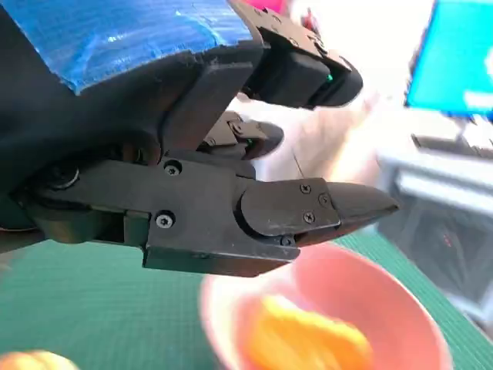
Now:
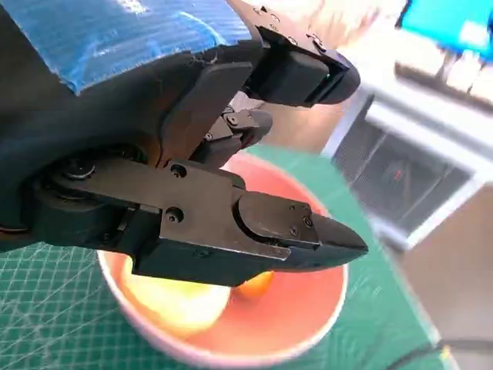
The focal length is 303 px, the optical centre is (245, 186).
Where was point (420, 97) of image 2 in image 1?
[445, 161]
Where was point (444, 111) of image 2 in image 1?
[474, 170]
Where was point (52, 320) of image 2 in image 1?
out of view
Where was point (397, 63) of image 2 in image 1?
[413, 137]
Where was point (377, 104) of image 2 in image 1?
[403, 174]
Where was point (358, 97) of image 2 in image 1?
[384, 170]
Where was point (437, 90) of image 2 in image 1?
[461, 154]
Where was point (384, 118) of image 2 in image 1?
[413, 185]
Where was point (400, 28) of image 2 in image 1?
[409, 107]
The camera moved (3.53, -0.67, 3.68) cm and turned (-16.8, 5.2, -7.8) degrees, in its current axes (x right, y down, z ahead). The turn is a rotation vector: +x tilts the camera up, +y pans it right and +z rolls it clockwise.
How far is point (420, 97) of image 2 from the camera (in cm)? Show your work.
Same point in image 1: (445, 161)
Lens distortion: small
Corrected for the turn = (445, 161) rotated by (16.8, -5.2, 7.8) degrees = (425, 98)
Parallax in x = 425 - 420 = 5 px, too small to triangulate
Estimated depth ≈ 81.0 cm
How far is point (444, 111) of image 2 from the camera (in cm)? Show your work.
Same point in image 1: (474, 170)
Lens distortion: small
Corrected for the turn = (474, 170) rotated by (16.8, -5.2, 7.8) degrees = (448, 111)
Parallax in x = 448 - 444 = 4 px, too small to triangulate
Estimated depth ≈ 79.5 cm
